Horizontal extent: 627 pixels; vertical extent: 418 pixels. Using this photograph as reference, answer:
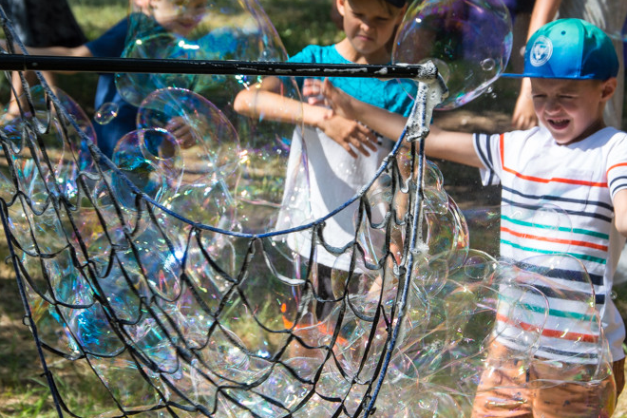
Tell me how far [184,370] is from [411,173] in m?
0.74

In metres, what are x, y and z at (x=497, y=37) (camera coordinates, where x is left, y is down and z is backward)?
(-0.53, -0.49, -2.72)

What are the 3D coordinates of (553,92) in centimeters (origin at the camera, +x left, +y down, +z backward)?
(-57, -28, -224)

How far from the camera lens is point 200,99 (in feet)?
8.91

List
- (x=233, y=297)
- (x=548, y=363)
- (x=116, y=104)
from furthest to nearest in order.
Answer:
(x=116, y=104) → (x=233, y=297) → (x=548, y=363)

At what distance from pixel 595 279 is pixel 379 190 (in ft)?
1.76

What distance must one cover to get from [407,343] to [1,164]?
248 centimetres

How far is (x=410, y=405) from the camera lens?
6.91 feet

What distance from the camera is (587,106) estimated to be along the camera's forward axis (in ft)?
7.35

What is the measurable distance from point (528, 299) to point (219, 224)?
902 millimetres

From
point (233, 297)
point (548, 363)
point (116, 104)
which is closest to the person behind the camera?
point (548, 363)

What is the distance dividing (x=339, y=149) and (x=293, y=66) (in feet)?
3.58

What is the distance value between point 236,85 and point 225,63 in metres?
1.31

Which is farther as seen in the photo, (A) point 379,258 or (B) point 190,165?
(B) point 190,165

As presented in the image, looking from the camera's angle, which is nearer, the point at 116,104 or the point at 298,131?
the point at 298,131

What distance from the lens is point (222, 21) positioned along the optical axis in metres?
2.86

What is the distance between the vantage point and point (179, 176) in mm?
2576

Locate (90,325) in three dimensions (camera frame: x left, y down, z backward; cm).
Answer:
(53, 27, -226)

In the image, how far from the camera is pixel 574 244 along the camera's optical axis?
2.17 metres

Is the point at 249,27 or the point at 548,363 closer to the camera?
the point at 548,363

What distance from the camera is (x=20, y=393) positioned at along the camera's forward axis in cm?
311

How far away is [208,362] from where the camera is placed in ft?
7.03

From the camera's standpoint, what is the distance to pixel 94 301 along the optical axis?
7.39ft
